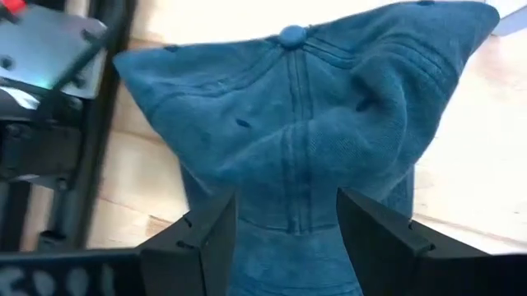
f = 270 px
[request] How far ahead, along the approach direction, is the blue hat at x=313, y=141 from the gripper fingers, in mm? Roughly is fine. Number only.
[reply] 26
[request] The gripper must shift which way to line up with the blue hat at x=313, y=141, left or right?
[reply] right
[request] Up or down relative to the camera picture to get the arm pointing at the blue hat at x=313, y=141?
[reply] up
